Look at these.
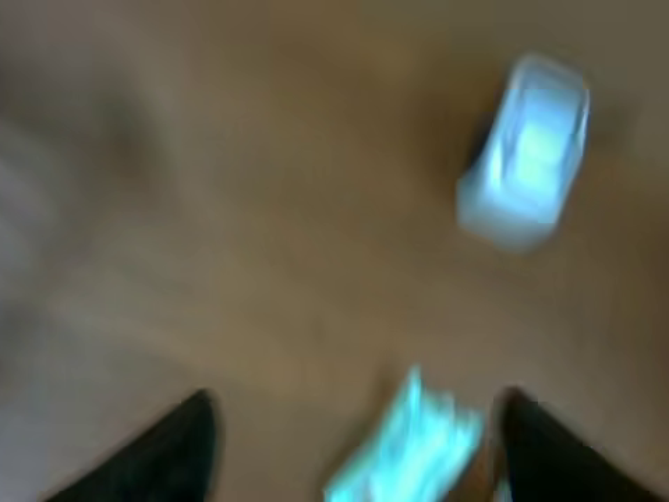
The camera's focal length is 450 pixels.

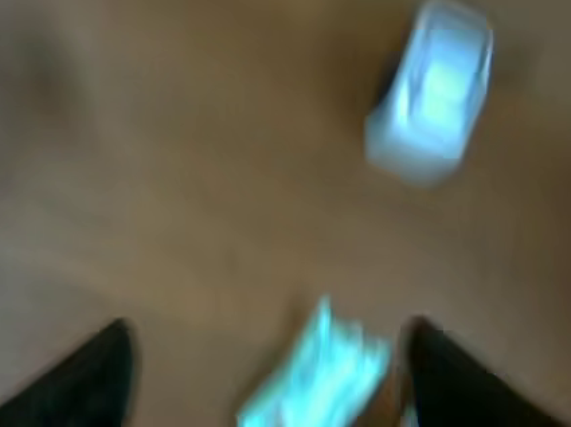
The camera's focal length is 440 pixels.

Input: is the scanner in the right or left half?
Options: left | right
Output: right
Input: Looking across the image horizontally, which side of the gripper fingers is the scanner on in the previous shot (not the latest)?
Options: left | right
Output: right
